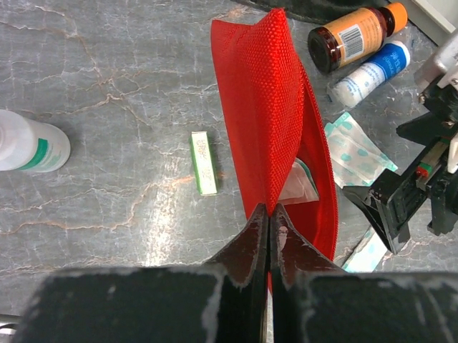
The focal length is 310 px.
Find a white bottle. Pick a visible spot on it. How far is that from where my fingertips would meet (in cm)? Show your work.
Where the fingertips would meet: pixel (269, 211), depth ~ 14.9 cm
White bottle: pixel (13, 143), depth ~ 21.7 cm
Forward = object depth - fingertip depth = 21.7 - 14.9 = 6.8 cm
Right of the fingertips ~ -18.3 cm
Down from the fingertips ~ -3.9 cm
Distance = sqrt(forward**2 + right**2 + down**2) = sqrt(6.8**2 + (-18.3)**2 + (-3.9)**2) = 19.9 cm
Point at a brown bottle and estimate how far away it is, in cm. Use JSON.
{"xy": [350, 37], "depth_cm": 29.1}
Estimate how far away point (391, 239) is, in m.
0.25
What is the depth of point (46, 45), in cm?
28.7
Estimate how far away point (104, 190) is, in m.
0.30
